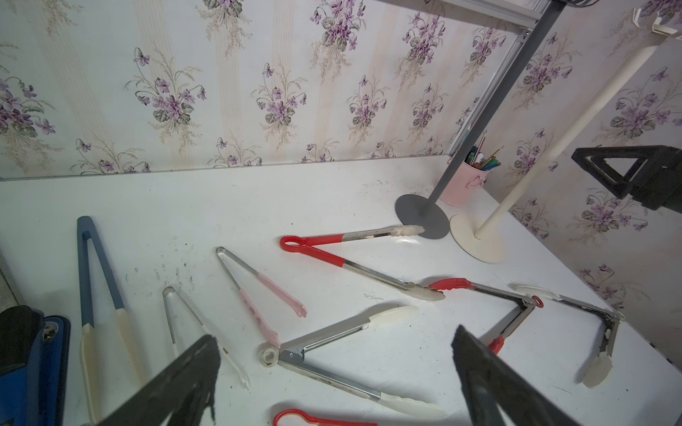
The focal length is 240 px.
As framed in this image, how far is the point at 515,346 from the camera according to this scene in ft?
1.362

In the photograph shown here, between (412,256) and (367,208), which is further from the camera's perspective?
(367,208)

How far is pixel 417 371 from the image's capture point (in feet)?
1.155

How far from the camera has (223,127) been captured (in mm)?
513

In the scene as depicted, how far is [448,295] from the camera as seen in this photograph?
456 millimetres

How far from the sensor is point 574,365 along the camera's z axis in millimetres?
417

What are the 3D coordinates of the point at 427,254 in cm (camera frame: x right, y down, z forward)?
(19.5, 9.0, 51.2)

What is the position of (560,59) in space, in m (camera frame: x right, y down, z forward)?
(0.589, -0.372, 0.628)

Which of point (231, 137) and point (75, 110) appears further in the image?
point (231, 137)

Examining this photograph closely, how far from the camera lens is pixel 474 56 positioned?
0.670 metres

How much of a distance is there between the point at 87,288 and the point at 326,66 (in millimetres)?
545

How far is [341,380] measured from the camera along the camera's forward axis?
1.028 ft

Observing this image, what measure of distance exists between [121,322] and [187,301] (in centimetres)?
7.1

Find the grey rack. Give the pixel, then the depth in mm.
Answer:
(409, 213), 583 mm

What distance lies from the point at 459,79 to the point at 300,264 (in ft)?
2.228

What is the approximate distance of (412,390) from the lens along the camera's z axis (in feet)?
1.097

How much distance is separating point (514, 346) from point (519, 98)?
0.668m

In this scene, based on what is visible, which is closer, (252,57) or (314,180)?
(252,57)
